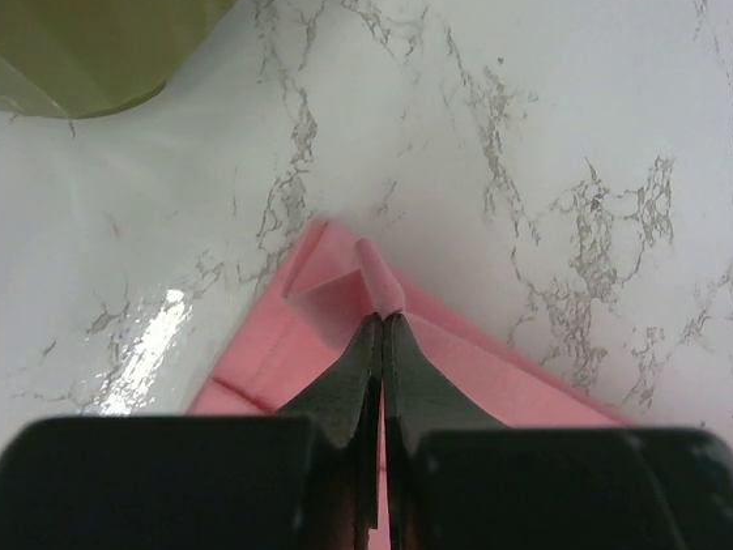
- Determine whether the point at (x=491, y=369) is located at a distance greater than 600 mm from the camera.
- No
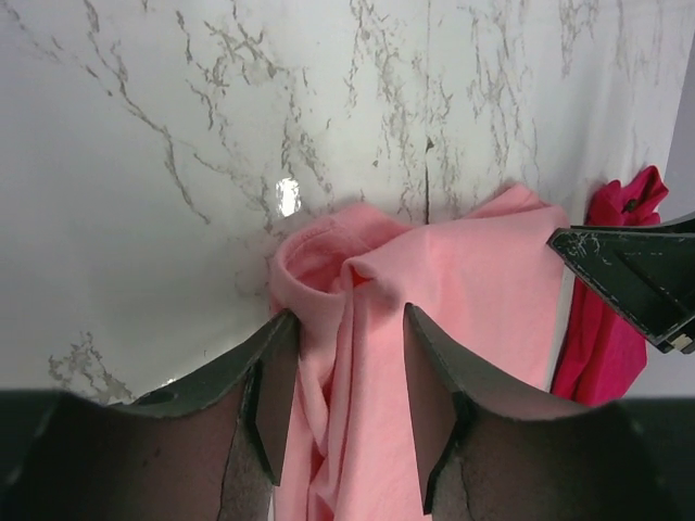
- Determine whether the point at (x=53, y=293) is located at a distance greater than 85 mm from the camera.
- Yes
